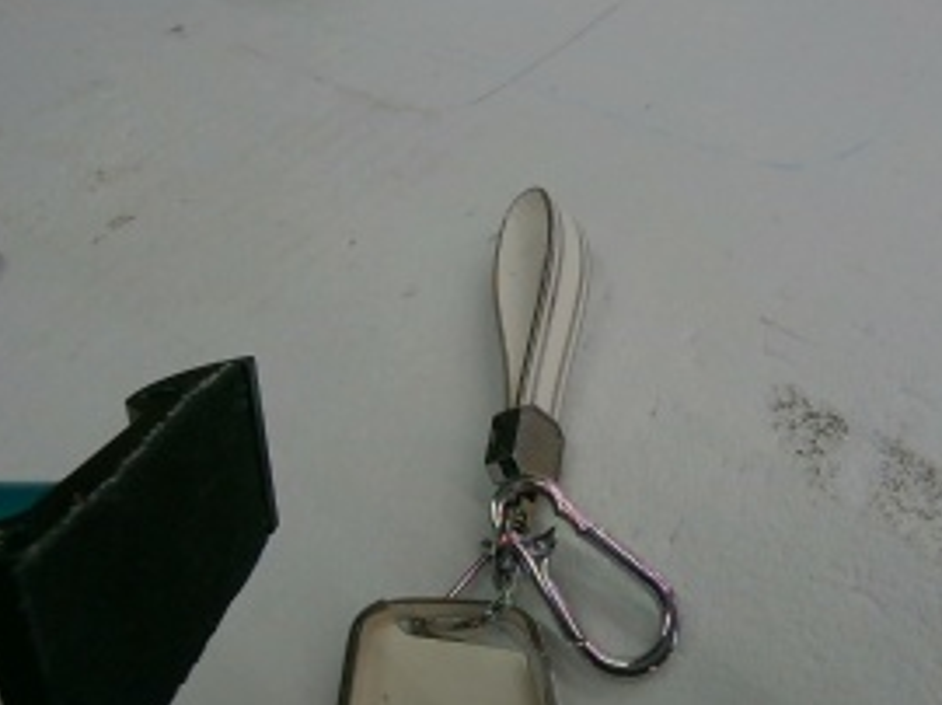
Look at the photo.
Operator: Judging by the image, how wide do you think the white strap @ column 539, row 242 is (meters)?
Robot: About 0.022 m
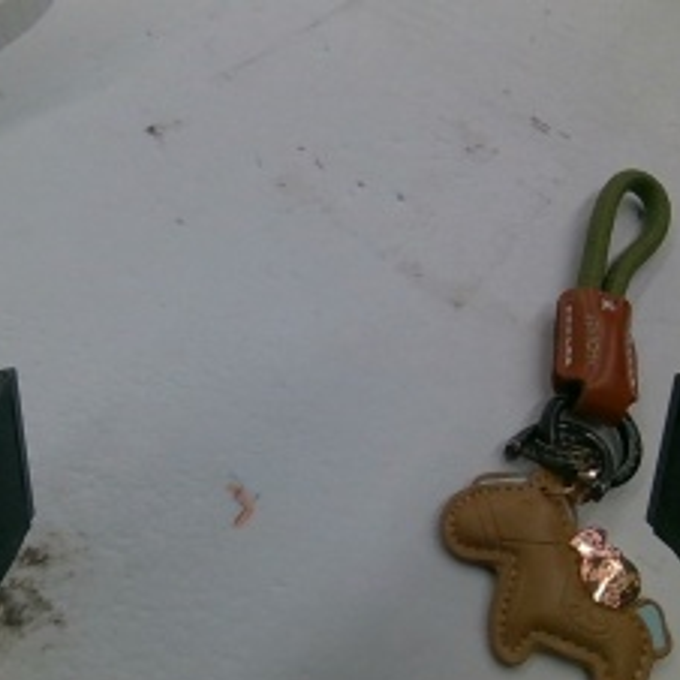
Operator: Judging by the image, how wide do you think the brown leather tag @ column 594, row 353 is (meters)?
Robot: About 0.022 m
